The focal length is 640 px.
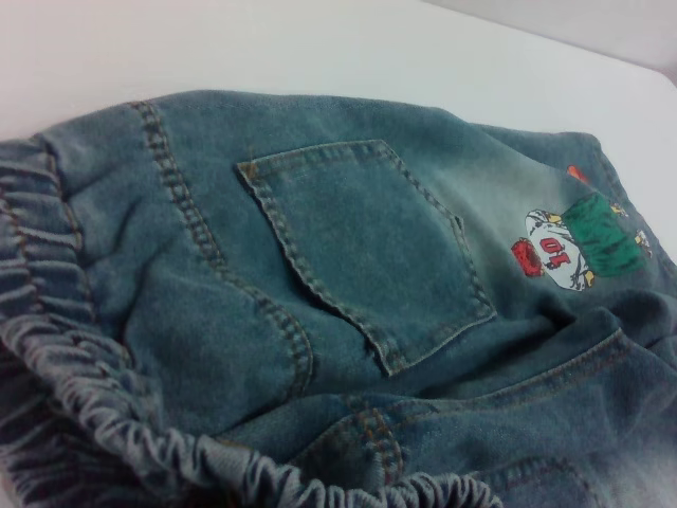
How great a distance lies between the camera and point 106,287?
20.9cm

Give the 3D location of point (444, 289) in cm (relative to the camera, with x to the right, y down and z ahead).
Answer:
(5.7, 1.6, 32.3)

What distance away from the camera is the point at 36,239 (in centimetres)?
20.0

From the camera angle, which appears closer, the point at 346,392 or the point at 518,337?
the point at 346,392

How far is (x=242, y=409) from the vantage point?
0.21 m

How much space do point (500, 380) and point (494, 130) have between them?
20.8 cm

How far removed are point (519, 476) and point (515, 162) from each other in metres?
0.21

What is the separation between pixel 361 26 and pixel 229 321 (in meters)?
0.27

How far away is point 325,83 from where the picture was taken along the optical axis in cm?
36.8

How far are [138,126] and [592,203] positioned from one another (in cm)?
32.8

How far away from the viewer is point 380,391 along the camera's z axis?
0.25m

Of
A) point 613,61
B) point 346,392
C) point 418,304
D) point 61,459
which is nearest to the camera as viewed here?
point 61,459

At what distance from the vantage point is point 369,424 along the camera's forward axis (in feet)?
0.71

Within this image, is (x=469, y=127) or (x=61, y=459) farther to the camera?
(x=469, y=127)

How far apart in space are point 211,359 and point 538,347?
0.570ft

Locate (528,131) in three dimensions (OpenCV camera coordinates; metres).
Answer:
(0.144, -0.091, 0.473)

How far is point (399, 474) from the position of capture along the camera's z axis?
0.671ft

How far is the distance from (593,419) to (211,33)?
0.26 metres

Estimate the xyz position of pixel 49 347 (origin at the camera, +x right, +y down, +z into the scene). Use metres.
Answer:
(-0.081, 0.026, 0.187)

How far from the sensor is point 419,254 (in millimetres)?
327

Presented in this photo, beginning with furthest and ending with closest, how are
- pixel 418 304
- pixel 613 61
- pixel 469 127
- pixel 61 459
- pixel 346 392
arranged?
pixel 613 61 > pixel 469 127 > pixel 418 304 > pixel 346 392 > pixel 61 459

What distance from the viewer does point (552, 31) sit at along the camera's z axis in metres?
0.61
